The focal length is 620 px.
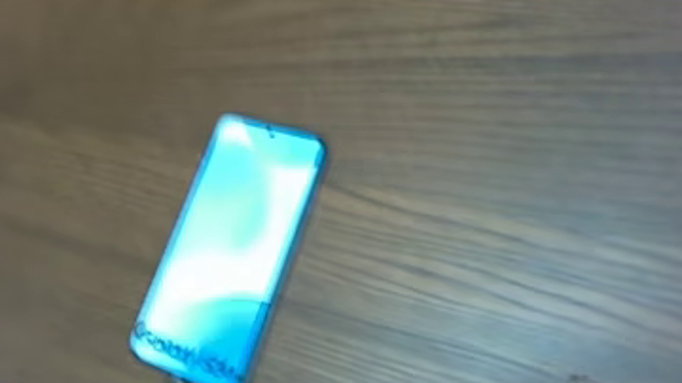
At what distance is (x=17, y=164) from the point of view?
42.5 cm

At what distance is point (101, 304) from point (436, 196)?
216 mm

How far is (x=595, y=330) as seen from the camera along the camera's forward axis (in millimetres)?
311

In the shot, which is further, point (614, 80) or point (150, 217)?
point (150, 217)

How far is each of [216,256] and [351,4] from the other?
0.18m

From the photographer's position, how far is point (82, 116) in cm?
42.4

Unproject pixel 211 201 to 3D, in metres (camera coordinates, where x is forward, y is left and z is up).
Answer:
(0.371, 0.080, -0.006)

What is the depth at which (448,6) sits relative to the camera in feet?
1.26

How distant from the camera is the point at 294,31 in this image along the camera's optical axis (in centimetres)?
40.6

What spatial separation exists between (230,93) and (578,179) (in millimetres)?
217

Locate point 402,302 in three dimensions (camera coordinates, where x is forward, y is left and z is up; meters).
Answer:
(0.336, -0.032, -0.060)

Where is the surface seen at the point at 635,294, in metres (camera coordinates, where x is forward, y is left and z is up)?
(0.313, -0.142, -0.050)

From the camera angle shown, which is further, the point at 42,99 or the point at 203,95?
the point at 42,99

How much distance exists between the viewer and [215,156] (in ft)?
1.25

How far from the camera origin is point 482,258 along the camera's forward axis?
1.094 feet

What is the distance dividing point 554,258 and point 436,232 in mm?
61

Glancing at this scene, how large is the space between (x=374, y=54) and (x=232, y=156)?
109 mm

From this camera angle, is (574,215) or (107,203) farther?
(107,203)

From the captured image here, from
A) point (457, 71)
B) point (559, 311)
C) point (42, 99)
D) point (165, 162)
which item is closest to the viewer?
point (559, 311)

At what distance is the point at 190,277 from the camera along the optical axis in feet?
1.18

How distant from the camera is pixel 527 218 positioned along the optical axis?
0.34 meters

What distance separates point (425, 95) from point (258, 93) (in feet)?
0.35

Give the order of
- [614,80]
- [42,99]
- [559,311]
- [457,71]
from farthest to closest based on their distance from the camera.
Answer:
[42,99] → [457,71] → [614,80] → [559,311]
